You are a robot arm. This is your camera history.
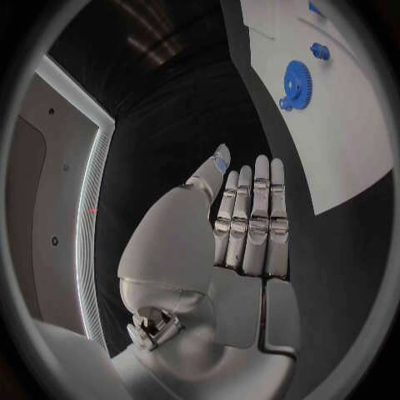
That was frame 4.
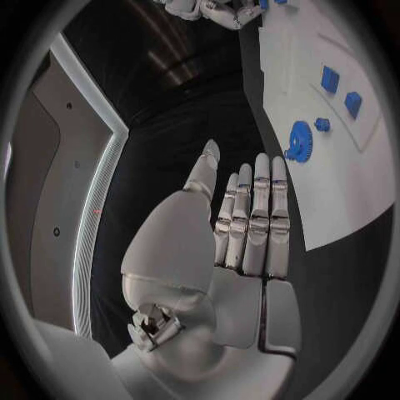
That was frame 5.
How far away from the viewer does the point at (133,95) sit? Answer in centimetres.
100.2 cm

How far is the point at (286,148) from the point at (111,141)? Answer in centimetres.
180.9 cm

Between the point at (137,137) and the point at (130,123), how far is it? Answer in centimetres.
28.3 cm

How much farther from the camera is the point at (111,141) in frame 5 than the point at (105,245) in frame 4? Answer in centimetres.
21.6 cm

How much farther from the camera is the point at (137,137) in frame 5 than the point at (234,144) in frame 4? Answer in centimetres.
60.4 cm

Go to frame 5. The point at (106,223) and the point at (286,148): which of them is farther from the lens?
The point at (106,223)

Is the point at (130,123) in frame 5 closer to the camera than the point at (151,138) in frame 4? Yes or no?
No

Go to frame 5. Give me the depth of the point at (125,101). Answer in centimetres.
104.3 cm

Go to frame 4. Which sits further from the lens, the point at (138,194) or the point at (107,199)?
The point at (107,199)

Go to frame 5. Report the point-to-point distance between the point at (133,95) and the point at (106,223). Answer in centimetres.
129.7 cm

